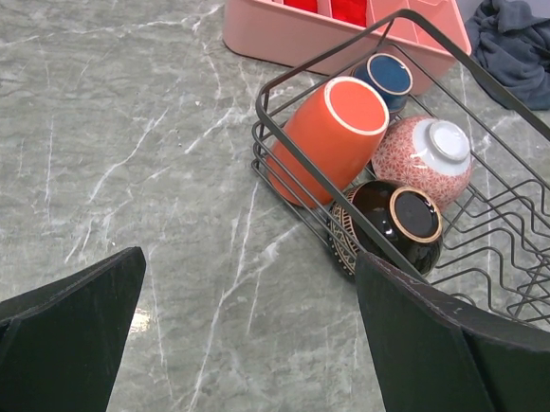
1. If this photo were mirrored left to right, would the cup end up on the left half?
yes
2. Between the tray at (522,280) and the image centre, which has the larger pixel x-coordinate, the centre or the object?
the object
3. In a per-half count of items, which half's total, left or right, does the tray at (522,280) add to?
right
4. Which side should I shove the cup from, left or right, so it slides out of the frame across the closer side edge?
left
